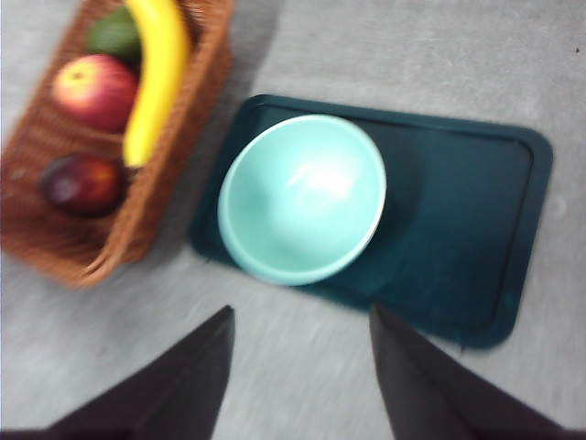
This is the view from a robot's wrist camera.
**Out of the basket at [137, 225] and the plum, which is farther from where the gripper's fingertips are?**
The plum.

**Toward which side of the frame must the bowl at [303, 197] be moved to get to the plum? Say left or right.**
Left.

